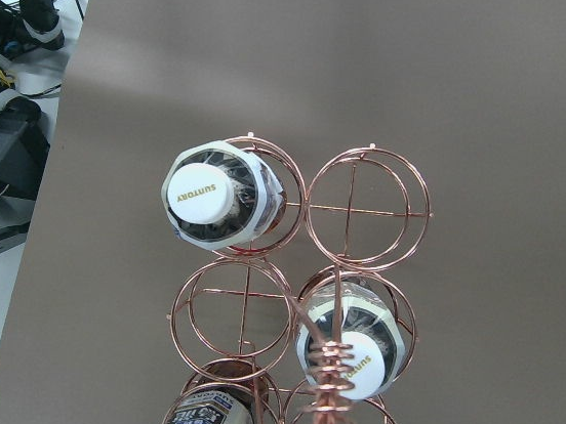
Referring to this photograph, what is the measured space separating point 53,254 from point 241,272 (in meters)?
0.20

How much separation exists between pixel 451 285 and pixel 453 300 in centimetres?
1.7

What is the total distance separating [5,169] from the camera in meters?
0.49

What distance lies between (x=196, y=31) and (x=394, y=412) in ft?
1.54

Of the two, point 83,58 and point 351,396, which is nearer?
point 351,396

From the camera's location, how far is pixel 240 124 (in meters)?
0.52

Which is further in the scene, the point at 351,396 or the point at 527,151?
the point at 527,151

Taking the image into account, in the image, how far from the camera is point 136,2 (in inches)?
20.13

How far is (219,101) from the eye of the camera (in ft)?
1.69

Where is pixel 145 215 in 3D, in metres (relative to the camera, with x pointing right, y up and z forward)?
(-0.149, -0.004, 0.516)

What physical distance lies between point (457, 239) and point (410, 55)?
0.676 ft

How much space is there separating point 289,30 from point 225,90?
95 millimetres

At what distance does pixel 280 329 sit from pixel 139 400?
0.17 metres

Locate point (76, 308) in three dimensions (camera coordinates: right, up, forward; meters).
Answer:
(-0.225, -0.106, 0.517)

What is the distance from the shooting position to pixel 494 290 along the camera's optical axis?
52.6 centimetres

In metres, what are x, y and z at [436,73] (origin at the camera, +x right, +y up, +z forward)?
(0.166, 0.150, 0.520)

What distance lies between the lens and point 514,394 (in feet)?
1.74

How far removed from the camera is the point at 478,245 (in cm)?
52.5

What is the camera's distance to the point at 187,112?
1.690 feet

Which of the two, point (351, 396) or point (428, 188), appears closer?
point (351, 396)

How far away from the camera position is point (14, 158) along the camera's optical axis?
50.4cm
